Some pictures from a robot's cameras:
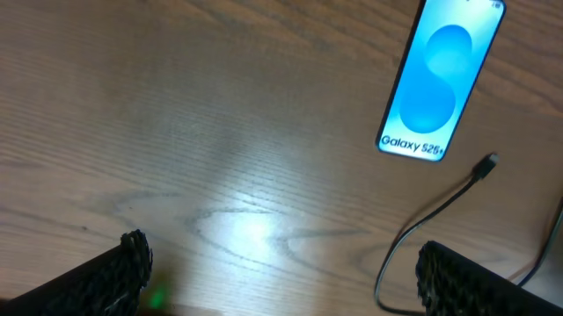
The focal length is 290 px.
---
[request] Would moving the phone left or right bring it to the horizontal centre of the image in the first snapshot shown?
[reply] Left.
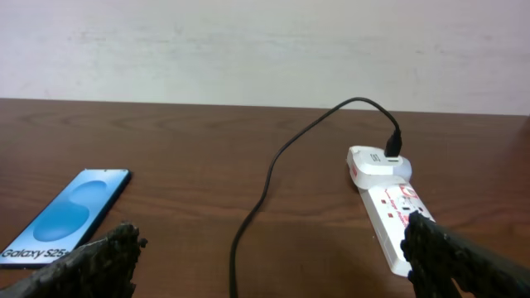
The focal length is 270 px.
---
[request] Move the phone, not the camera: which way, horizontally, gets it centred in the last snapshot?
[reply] Right.
